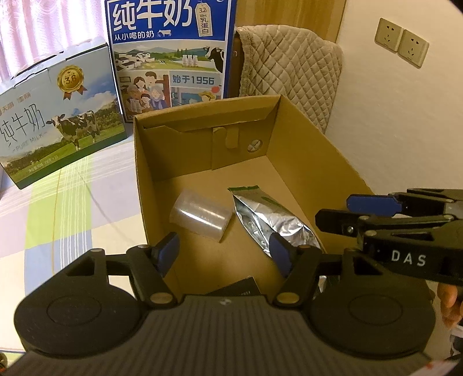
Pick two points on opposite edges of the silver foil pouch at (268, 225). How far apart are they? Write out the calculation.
Physical size ≈ 5.6 cm
Edges: (255, 240), (285, 207)
Size in pixels = √((285 − 255)² + (240 − 207)²) = 45 px
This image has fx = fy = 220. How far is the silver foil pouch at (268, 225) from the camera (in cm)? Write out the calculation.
Depth = focal length × physical size ÷ size in pixels = 220 × 5.6 ÷ 45 = 27.4 cm
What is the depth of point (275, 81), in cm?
49.9
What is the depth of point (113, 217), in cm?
29.1
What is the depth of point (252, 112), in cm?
29.3
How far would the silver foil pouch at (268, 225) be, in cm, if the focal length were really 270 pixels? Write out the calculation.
Depth = focal length × physical size ÷ size in pixels = 270 × 5.6 ÷ 45 = 33.6 cm
